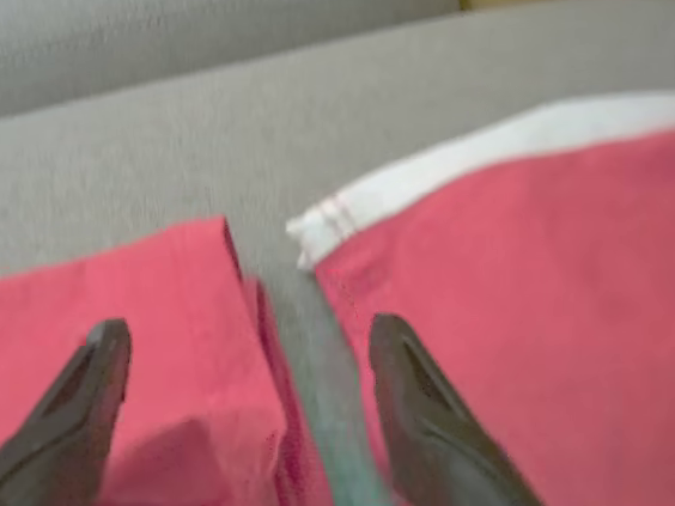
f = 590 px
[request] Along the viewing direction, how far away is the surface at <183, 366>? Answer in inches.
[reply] 5.4in
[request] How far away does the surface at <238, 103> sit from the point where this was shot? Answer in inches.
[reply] 10.5in
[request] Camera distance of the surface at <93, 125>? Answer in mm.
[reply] 263mm
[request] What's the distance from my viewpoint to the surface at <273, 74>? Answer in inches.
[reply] 11.6in
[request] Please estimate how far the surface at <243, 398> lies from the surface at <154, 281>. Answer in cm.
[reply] 4.7cm
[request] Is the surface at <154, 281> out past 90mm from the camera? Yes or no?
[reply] yes
